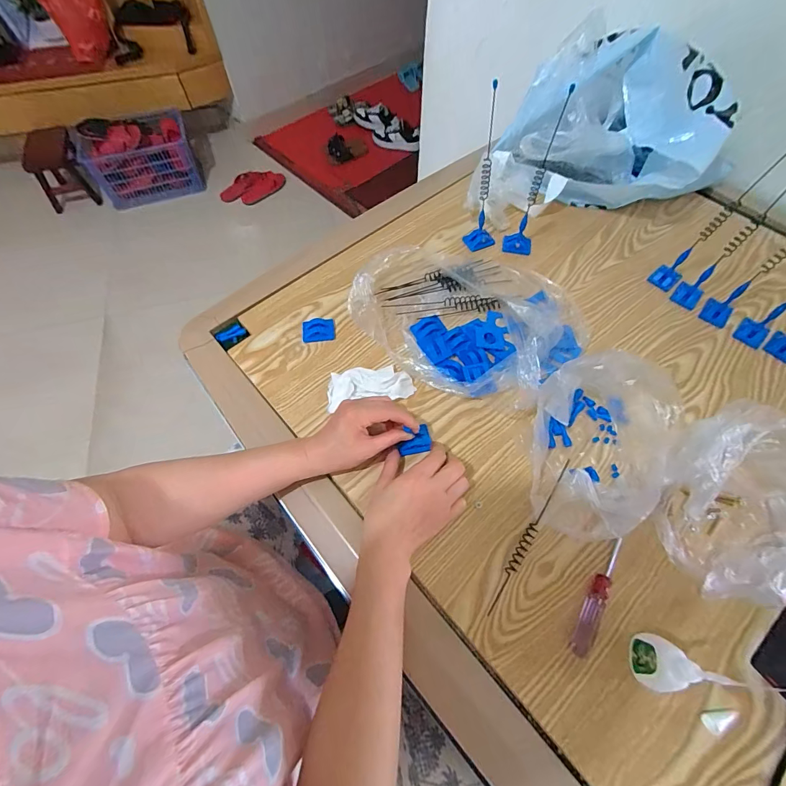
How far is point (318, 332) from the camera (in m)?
0.532
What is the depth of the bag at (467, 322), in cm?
51.6
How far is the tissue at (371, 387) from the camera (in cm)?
49.4
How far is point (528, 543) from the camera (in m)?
0.405
